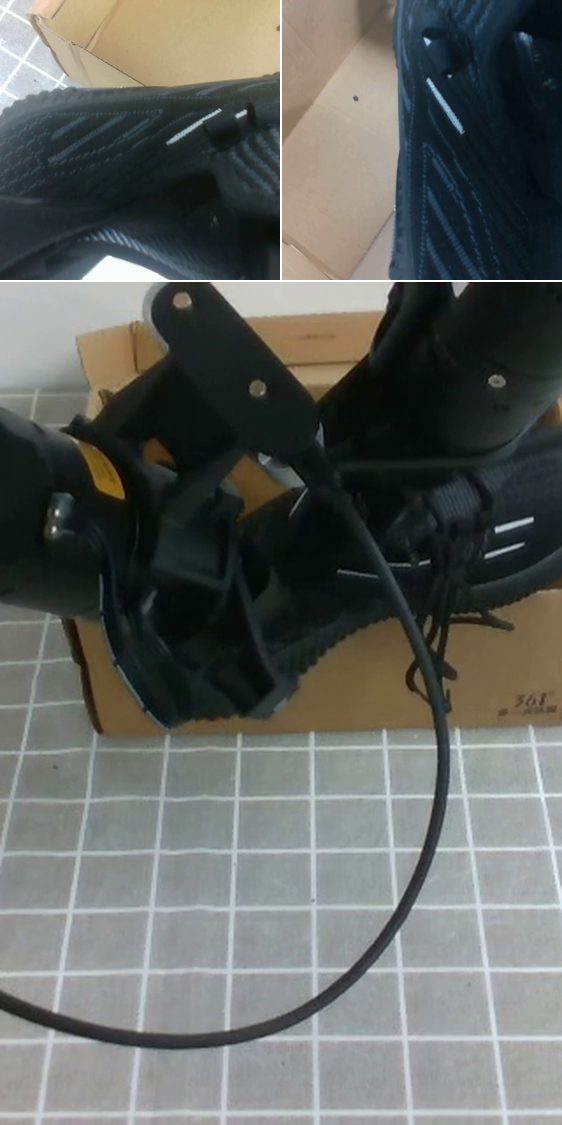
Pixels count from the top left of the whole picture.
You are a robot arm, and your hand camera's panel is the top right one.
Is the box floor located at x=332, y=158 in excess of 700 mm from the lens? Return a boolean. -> false
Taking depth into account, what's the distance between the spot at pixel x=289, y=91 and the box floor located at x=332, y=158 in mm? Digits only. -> 85
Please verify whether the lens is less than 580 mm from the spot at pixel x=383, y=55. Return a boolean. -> true
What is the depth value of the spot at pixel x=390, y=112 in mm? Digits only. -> 398
